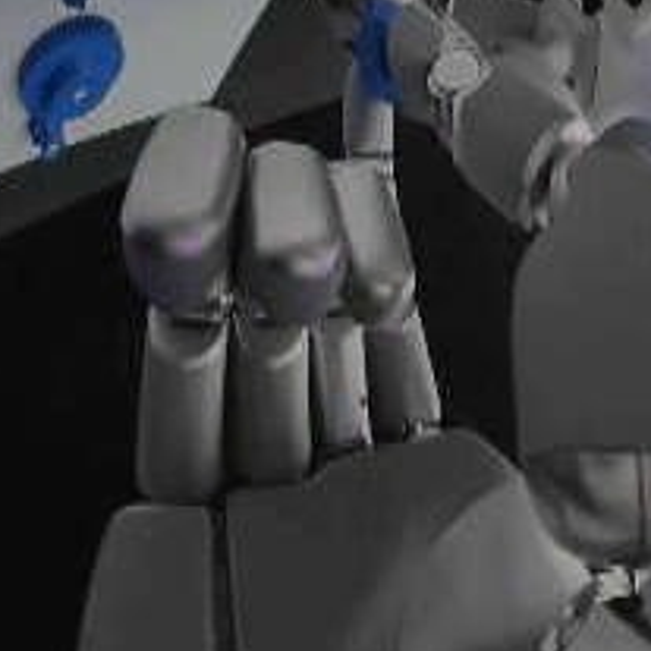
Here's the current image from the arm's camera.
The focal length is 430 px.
true distance the spot at <83, 23> to the spot at <435, 174>: 1271 millimetres
true distance the spot at <136, 17> to the spot at <190, 83>: 114 millimetres
true distance the spot at <275, 67> to the spot at <86, 39>: 254 millimetres
camera depth of the spot at <246, 11>: 278 millimetres
depth of the spot at <83, 23>: 182 millimetres
the spot at <86, 39> depth (from camera): 185 millimetres
the spot at <435, 174> depth (from camera): 1319 millimetres
